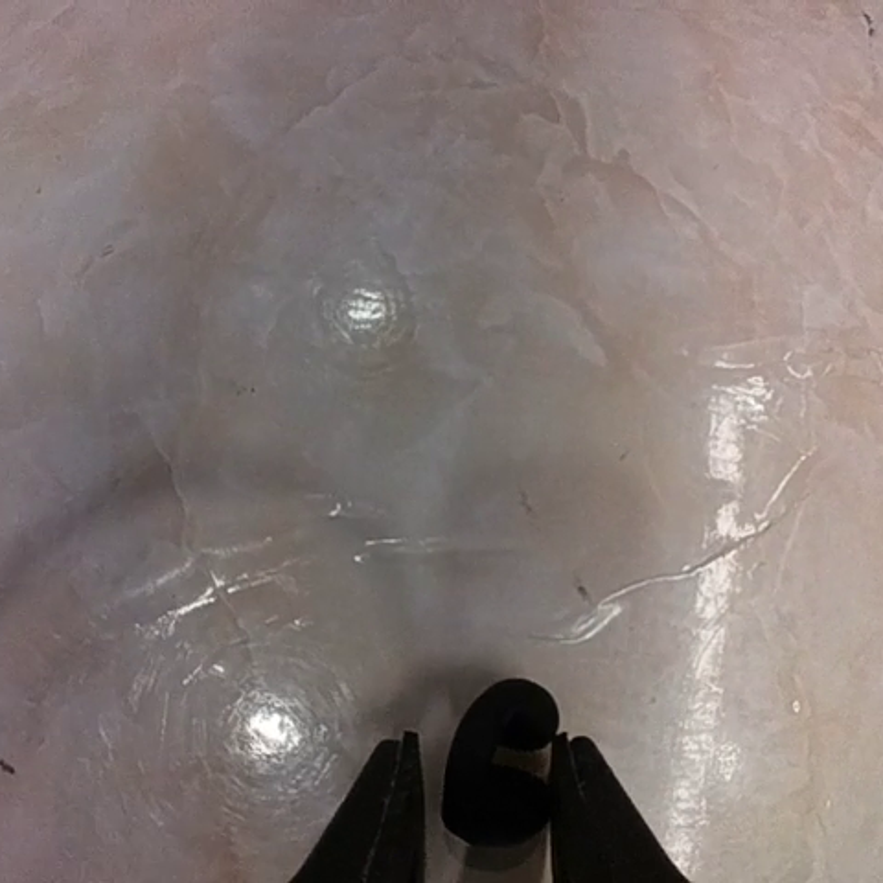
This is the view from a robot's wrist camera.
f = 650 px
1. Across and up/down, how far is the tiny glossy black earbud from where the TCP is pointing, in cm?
0.2 centimeters right / 0.8 centimeters down
